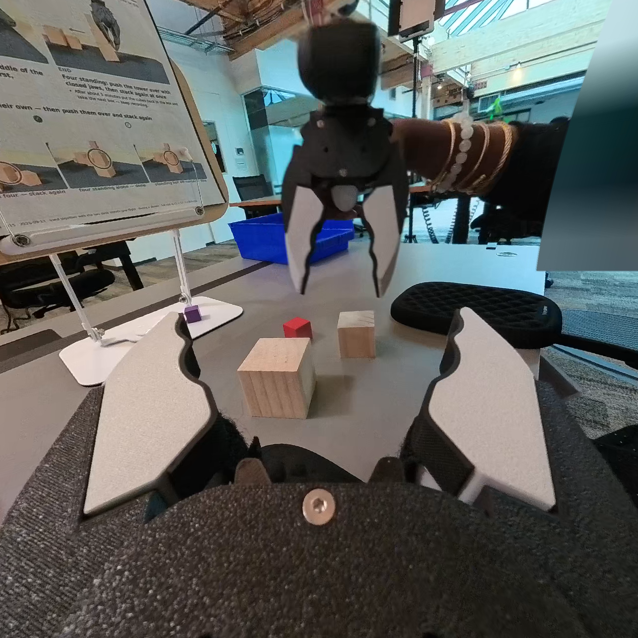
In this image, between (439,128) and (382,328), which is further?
(382,328)

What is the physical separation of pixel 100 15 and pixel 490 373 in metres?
0.549

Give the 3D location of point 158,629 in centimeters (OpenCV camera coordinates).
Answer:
(-2.2, 4.3, 3.8)

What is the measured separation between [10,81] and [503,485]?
487 mm

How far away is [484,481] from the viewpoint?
5.7cm

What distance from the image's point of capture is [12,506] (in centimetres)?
19.2

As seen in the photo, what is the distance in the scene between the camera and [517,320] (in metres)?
0.293

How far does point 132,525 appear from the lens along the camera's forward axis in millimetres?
51

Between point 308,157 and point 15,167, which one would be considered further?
point 15,167

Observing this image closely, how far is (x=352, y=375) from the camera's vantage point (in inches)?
10.82

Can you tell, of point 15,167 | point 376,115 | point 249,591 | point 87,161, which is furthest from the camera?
point 87,161

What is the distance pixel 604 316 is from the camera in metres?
0.372

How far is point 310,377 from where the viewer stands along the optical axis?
24.7 cm

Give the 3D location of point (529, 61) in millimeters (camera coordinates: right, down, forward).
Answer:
(3785, -4631, 4858)

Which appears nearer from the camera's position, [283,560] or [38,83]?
[283,560]

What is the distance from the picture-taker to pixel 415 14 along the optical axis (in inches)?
62.99

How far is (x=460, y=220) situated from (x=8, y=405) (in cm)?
194.6

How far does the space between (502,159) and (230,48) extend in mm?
6241

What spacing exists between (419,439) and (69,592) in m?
0.075

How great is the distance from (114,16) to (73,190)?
235mm

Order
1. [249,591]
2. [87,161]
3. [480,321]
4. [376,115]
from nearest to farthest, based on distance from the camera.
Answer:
[249,591] < [480,321] < [376,115] < [87,161]

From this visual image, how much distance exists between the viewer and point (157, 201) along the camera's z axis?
0.362m

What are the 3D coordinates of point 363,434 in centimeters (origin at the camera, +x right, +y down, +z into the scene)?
(3.4, 8.9, 21.1)
